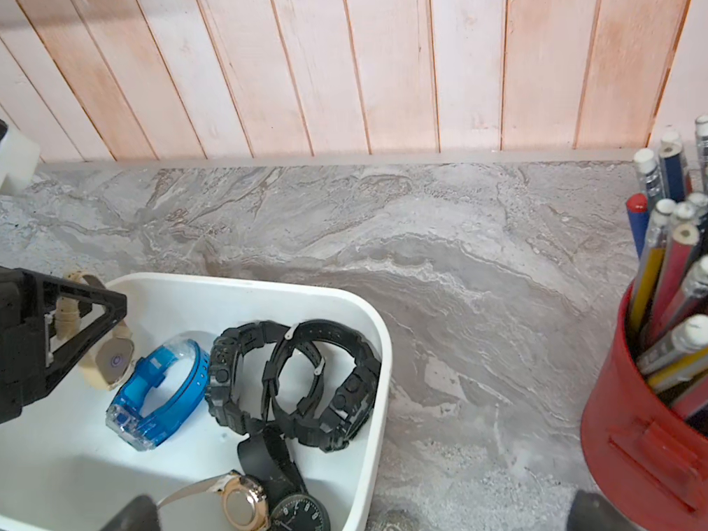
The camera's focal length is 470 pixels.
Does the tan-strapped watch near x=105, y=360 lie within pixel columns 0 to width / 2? yes
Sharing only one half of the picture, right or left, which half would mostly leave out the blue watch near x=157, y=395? right
